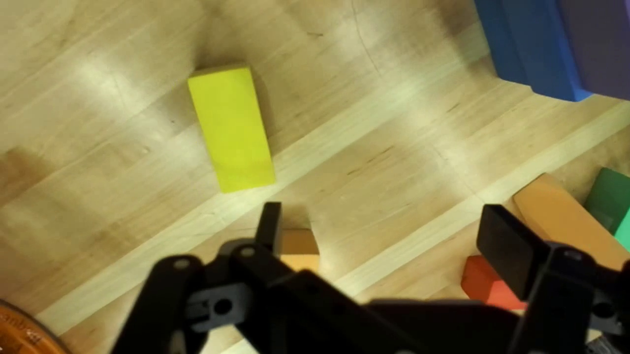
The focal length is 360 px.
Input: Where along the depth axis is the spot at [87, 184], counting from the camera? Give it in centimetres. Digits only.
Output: 25.4
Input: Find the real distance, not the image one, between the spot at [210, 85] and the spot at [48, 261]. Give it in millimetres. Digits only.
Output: 193
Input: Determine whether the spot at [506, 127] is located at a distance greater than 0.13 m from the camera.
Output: yes
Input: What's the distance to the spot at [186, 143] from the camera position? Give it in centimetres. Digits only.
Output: 25.5
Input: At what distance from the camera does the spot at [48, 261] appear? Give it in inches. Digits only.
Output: 10.7
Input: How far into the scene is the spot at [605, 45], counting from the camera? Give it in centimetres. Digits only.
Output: 17.5
